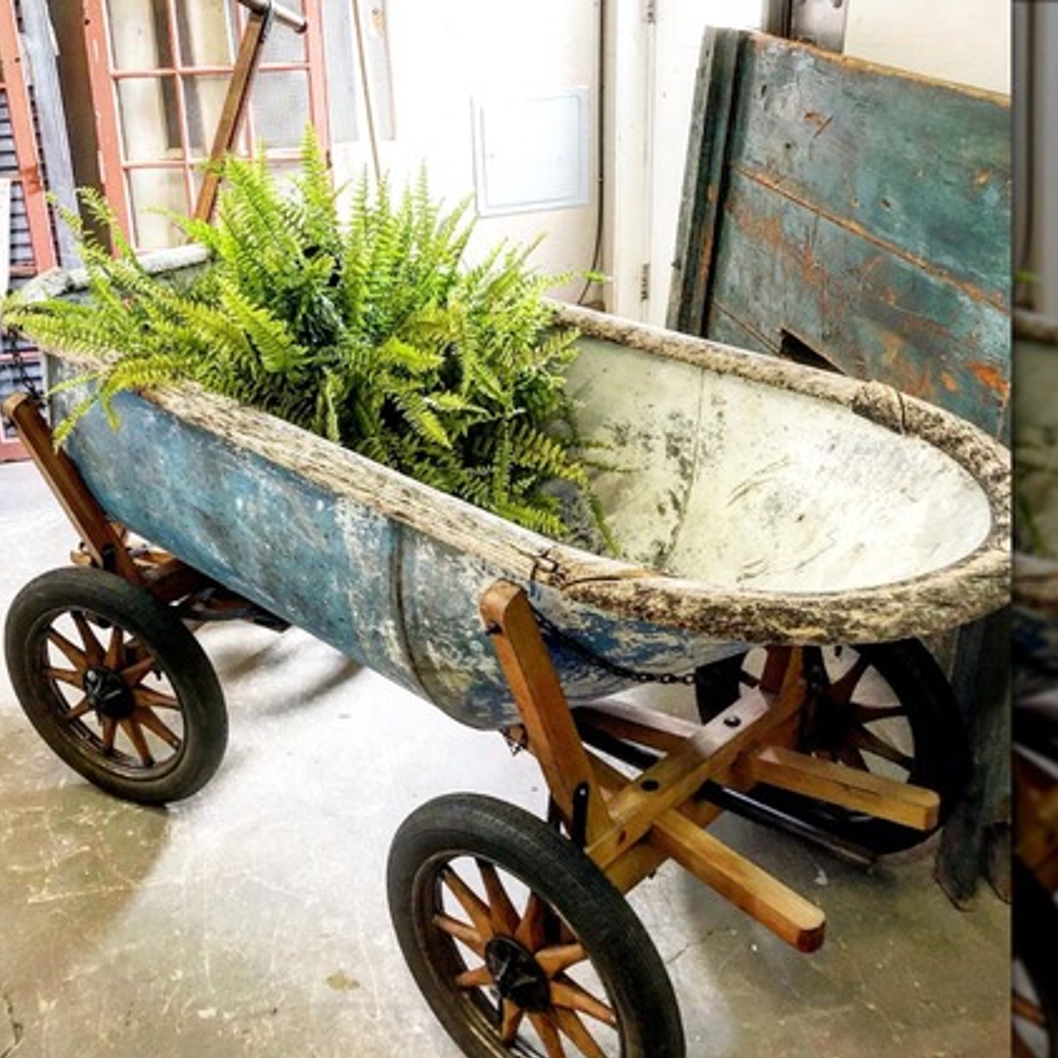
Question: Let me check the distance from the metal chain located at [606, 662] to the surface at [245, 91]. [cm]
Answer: 85.1

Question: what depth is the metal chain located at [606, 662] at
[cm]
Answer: 202.7

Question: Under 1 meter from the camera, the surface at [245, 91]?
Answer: No.

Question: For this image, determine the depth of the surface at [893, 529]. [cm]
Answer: 205.7

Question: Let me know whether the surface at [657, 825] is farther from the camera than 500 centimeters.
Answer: No.

